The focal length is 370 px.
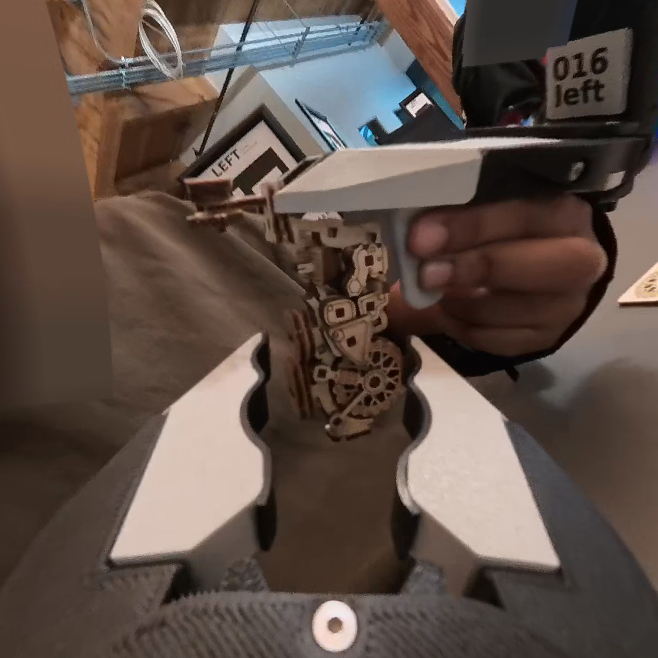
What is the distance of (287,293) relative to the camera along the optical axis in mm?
305

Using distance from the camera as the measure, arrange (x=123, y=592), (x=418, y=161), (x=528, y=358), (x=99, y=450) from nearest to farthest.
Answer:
(x=123, y=592) → (x=418, y=161) → (x=99, y=450) → (x=528, y=358)

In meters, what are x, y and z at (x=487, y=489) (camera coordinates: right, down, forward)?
(0.031, 0.032, 0.070)

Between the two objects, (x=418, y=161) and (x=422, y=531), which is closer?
(x=422, y=531)

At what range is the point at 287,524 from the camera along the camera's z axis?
7.48 inches

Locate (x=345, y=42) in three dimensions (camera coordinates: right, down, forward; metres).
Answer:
(0.228, -3.686, 5.319)

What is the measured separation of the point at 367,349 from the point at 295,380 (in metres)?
0.029

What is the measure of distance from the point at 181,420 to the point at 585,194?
0.202 m

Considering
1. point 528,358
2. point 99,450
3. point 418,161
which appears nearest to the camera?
point 418,161

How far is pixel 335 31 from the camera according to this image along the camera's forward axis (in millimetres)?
4906

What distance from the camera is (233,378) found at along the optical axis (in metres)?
0.104

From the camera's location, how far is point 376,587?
0.551ft

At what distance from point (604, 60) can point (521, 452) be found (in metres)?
0.179

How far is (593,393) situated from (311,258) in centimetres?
17.8

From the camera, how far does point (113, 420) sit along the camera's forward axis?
7.86 inches

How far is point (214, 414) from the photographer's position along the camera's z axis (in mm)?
90

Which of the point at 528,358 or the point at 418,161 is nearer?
the point at 418,161

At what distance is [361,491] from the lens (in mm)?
208

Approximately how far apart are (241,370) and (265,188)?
60mm

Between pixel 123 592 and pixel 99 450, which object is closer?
pixel 123 592

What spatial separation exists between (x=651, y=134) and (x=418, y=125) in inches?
57.86

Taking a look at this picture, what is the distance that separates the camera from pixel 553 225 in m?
0.153

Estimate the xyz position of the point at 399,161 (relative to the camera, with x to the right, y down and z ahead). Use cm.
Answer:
(2.1, -4.9, 11.7)
